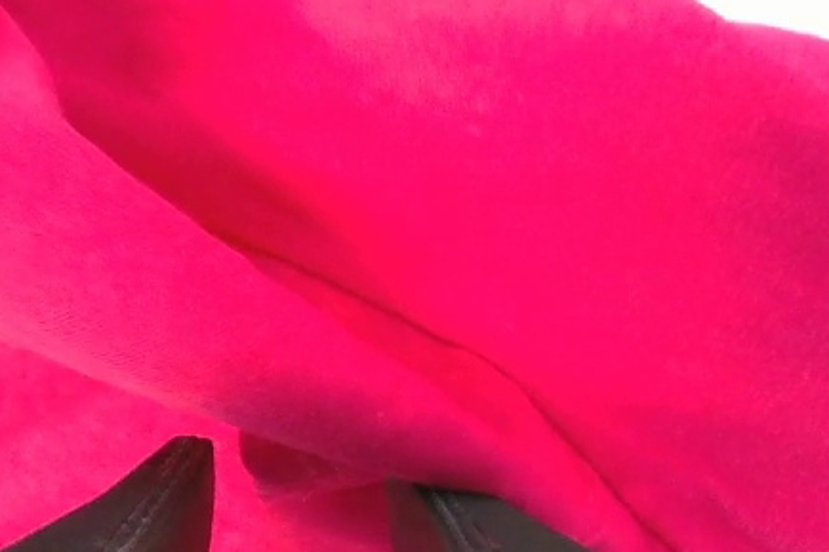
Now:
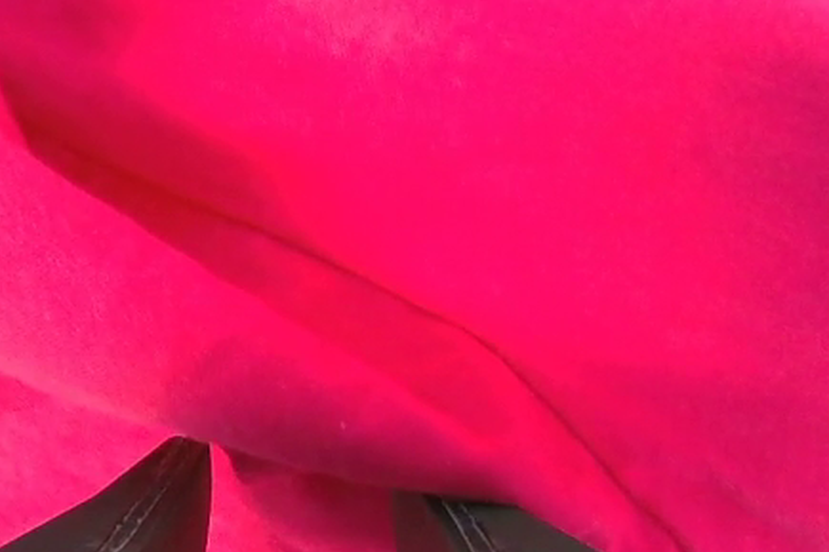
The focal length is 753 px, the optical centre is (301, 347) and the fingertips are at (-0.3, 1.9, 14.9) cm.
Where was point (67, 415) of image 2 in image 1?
[91, 434]
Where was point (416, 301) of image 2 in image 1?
[428, 331]
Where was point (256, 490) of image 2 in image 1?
[271, 507]
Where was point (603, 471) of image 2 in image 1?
[608, 490]
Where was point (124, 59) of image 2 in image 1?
[173, 100]
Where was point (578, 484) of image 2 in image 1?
[585, 500]
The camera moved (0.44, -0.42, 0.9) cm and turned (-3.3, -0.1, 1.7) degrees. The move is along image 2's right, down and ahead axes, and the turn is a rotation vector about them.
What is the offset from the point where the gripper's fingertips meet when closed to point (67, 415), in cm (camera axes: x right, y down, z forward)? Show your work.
Match in image 1: (91, 434)
Lens distortion: small
Corrected for the turn = (91, 434) rotated by (3.3, 0.1, -1.7) degrees = (96, 396)
Disparity in x = 96 − 67 = 29 px
Pixels from centre = 96 − 301 = -205 px
Depth = (focal length × move right − pixels from centre × move ahead) / disparity = (753 × 0.44 − (-205) × 0.9) / 29 = (331.32 − (-184.5)) / 29 = 515.82 / 29 = 17.8 cm
Right of the camera = (x − centre x) × depth / focal length = (67 − 301) × 17.8 / 753 = -5.5 cm
Down from the camera = (y − centre y) × depth / focal length = (415 − 347) × 17.8 / 753 = 1.6 cm
From the fingertips = (right, down, depth) − fingertips = (-5.5, 1.6, 17.8) − (-0.3, 1.9, 14.9) = (-5.2, -0.3, 2.9) cm
Would closing now pinch that exact spot? no
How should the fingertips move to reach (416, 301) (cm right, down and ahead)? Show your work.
Match in image 1: (428, 331)
Lens distortion: small
Corrected for the turn = (428, 331) rotated by (3.3, 0.1, -1.7) degrees = (429, 284)
Disparity in y = 284 − 301 = -17 px
Pixels from centre = 284 − 347 = -63 px
Depth = (focal length × move down − pixels from centre × move ahead) / disparity = (753 × (-0.42) − (-63) × 0.9) / (-17) = (-316.26 − (-56.7)) / (-17) = -259.56 / (-17) = 15.3 cm
Right of the camera = (x − centre x) × depth / focal length = (416 − 301) × 15.3 / 753 = 2.3 cm
Down from the camera = (y − centre y) × depth / focal length = (301 − 347) × 15.3 / 753 = -0.9 cm
From the fingertips = (right, down, depth) − fingertips = (2.3, -0.9, 15.3) − (-0.3, 1.9, 14.9) = (2.6, -2.8, 0.4) cm
Would closing now pinch that exact spot? no
